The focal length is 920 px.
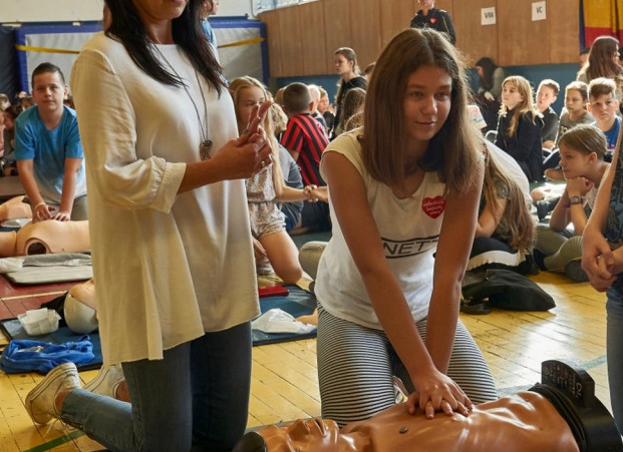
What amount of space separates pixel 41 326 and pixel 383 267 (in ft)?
8.58

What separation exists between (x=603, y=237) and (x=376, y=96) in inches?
32.1

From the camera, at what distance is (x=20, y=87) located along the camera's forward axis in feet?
58.3

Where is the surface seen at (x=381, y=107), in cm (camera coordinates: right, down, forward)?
(20, -34, 262)

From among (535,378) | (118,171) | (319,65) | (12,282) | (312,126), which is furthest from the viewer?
(319,65)

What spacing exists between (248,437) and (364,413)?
0.52m

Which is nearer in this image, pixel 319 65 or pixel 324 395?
pixel 324 395

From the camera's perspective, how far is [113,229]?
8.70 feet

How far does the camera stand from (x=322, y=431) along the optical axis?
2.30m

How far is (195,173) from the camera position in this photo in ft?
8.39

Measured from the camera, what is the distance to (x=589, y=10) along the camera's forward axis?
34.2ft

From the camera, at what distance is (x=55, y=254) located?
6.65m

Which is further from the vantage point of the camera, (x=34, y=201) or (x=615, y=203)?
(x=34, y=201)

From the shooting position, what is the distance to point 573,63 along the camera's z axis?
1138 centimetres

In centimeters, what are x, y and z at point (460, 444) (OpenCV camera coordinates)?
(38, 56, 233)

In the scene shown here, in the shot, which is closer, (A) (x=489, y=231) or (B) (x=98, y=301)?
(B) (x=98, y=301)

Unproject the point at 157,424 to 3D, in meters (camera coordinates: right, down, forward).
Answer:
(-0.46, 0.60, 2.77)

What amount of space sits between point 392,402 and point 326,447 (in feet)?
1.64

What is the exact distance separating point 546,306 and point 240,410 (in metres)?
2.34

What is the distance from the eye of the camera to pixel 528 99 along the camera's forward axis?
763 cm

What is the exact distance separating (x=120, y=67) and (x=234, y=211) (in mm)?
566

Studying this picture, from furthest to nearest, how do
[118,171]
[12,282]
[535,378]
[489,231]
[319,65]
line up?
1. [319,65]
2. [12,282]
3. [489,231]
4. [535,378]
5. [118,171]

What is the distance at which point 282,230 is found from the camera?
19.1 feet
